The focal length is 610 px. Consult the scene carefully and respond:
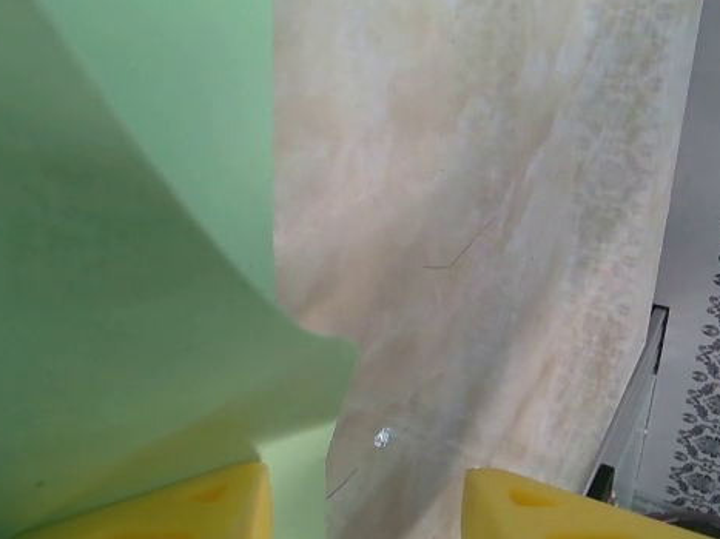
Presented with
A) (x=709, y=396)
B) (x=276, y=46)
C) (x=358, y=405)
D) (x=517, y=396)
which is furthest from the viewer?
(x=709, y=396)

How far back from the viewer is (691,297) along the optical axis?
597 millimetres

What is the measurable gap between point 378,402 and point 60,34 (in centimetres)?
10.2

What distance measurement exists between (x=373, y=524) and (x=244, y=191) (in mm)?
101

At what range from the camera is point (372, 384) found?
5.37 inches

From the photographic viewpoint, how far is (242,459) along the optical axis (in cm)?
9.9

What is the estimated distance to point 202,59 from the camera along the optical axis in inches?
3.09

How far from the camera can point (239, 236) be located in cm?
9.0

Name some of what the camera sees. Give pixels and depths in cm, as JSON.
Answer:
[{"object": "paper", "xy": [82, 207], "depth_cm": 6.8}]

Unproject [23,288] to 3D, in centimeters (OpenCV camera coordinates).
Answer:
(-3.6, 0.2, 6.5)

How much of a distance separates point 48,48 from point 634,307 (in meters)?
0.43

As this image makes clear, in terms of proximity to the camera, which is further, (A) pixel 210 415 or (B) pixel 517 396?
(B) pixel 517 396

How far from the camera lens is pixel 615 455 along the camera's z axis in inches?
19.18

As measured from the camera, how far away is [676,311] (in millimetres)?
613

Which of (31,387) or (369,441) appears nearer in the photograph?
(31,387)

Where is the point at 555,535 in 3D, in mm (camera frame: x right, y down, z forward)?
(23, 31, 69)

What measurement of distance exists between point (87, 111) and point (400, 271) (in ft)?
0.27

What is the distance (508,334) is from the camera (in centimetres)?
20.7
